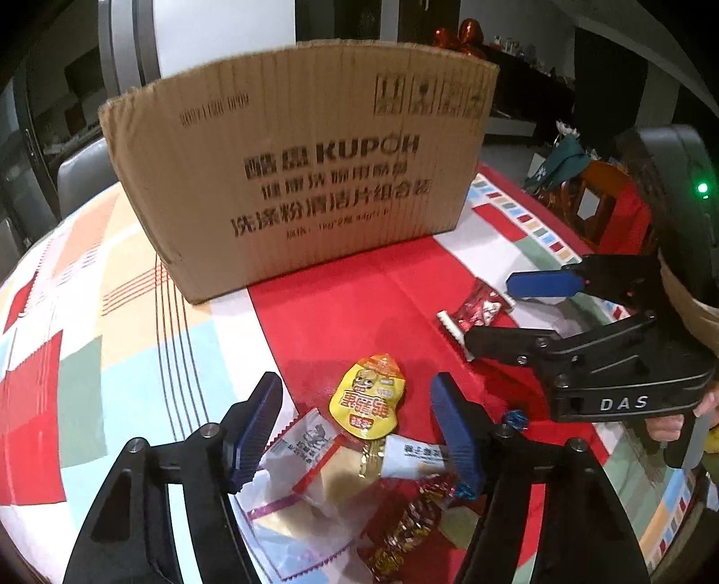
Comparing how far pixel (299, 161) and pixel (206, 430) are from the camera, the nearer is pixel (206, 430).
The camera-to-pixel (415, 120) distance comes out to 13.2 centimetres.
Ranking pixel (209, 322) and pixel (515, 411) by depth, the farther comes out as pixel (209, 322).
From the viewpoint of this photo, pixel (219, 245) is 15.0 centimetres away.
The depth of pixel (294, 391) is 14.8 centimetres.
